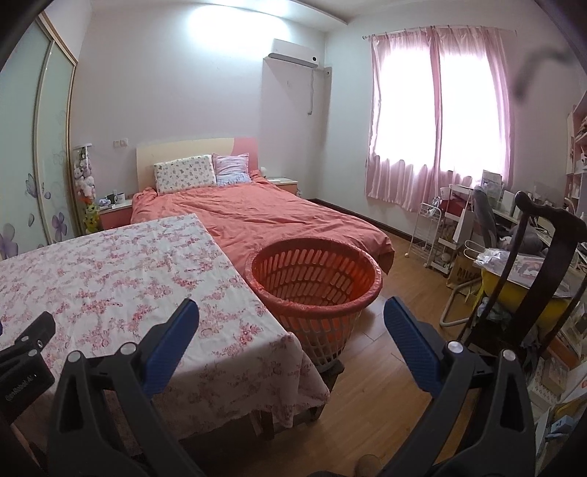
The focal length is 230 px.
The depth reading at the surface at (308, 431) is 0.674 m.
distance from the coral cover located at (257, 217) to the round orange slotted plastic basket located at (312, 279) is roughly 0.970 m
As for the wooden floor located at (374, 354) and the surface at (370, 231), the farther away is the surface at (370, 231).
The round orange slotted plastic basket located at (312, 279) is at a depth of 0.616 m.
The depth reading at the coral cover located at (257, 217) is 1.503 m.
